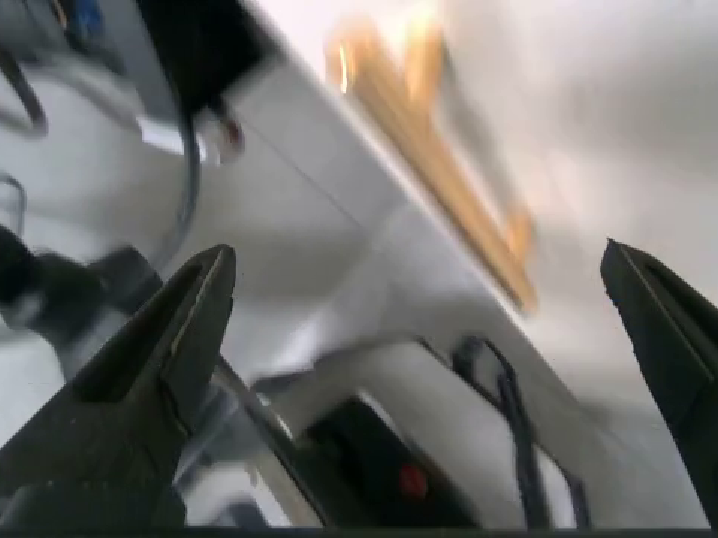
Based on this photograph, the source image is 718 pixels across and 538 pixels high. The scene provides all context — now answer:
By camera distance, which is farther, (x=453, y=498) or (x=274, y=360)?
(x=274, y=360)

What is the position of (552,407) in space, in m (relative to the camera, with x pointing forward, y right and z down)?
(0.714, 0.290, 0.207)

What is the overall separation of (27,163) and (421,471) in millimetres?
576

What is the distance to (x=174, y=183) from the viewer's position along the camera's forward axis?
27.51 inches

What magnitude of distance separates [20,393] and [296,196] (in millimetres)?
504

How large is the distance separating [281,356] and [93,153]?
1.791 feet

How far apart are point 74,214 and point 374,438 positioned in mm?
478

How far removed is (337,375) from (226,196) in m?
0.32

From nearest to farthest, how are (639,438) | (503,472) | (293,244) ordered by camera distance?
1. (503,472)
2. (639,438)
3. (293,244)

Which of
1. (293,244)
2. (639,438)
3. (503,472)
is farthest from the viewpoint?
(293,244)

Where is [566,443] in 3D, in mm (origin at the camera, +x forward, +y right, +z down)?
(687, 299, 252)

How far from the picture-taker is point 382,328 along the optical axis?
917 millimetres

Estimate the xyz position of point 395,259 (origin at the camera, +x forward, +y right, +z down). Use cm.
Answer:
(95.5, 7.4, -1.8)

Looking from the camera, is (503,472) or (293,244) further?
(293,244)

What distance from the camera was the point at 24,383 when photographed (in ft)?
2.41

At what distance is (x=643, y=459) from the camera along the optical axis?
631 millimetres

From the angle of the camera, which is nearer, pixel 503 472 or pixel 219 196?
pixel 503 472

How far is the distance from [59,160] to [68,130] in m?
0.04

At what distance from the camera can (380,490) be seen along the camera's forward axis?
563 millimetres

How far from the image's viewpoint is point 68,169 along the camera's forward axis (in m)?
0.62

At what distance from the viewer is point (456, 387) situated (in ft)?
1.79

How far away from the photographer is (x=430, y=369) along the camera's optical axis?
0.57 metres

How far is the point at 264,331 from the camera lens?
960 mm
